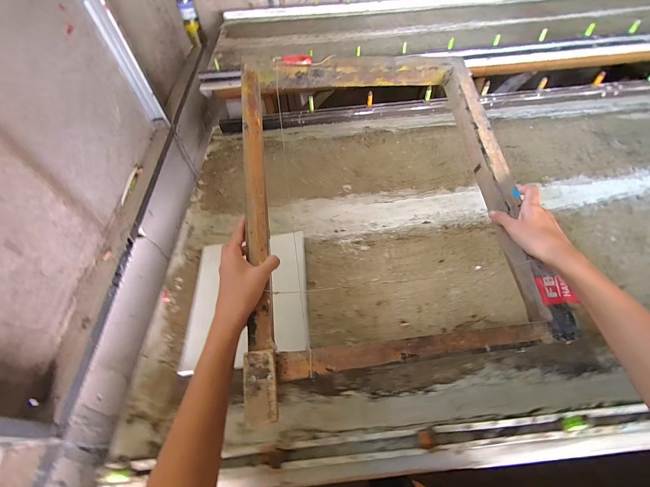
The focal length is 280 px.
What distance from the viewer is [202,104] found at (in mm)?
1606

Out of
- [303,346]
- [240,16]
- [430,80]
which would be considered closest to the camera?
[303,346]

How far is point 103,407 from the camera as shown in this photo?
711mm

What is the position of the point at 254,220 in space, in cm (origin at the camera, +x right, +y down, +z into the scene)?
(-9.3, -2.9, 36.6)

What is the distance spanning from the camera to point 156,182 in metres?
1.117

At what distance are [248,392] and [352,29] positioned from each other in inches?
69.76

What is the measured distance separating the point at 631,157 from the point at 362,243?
0.797m

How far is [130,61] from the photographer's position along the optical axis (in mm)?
1111

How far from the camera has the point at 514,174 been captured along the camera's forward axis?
0.730 metres

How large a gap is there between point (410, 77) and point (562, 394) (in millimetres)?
572

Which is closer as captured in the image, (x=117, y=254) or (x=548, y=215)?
(x=548, y=215)

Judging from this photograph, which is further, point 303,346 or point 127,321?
point 127,321

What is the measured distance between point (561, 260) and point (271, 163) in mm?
687

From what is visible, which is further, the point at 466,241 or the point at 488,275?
the point at 466,241

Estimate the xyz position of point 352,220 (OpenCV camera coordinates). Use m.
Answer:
(0.064, -0.052, 0.654)

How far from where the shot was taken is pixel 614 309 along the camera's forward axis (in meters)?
0.293

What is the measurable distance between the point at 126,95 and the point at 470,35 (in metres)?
1.571

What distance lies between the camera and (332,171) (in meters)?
0.766

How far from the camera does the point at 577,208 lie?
0.636m

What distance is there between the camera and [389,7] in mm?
1665

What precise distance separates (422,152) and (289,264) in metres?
0.529

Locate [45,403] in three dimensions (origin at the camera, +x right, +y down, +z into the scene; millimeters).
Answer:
(-626, 361, 624)

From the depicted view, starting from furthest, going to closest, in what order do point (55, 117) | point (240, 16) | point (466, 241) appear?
point (240, 16) → point (55, 117) → point (466, 241)
